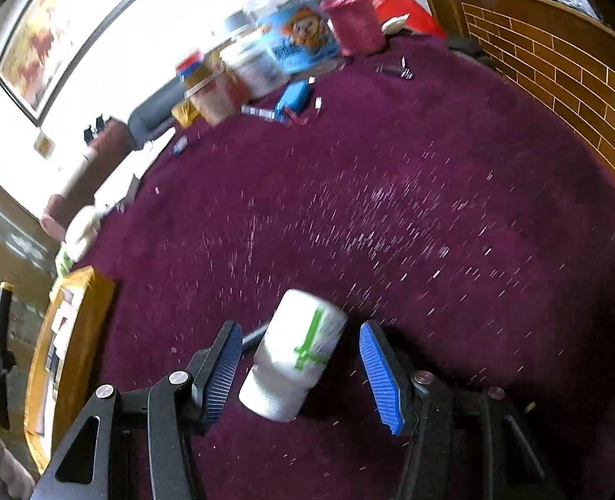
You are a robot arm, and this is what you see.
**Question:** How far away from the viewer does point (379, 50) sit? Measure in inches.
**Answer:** 11.6

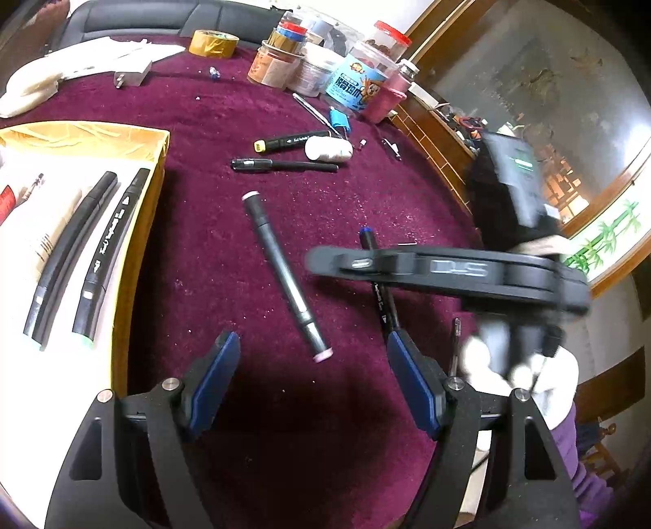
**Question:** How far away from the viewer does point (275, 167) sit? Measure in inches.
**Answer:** 10.0

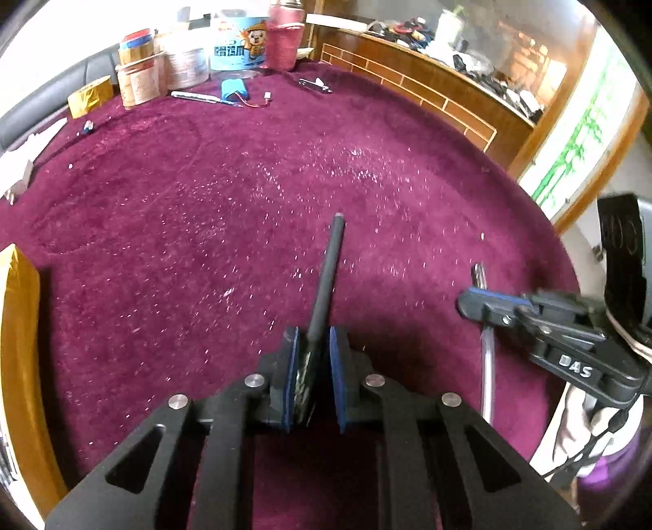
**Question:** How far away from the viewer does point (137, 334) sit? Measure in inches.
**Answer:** 4.8

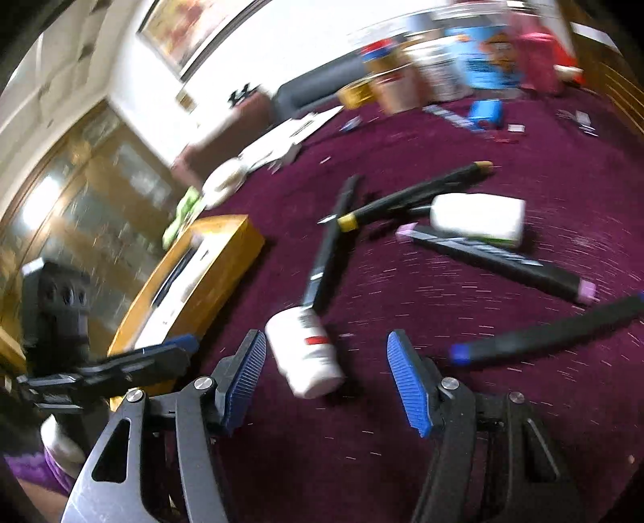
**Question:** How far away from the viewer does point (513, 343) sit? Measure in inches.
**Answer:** 3.6

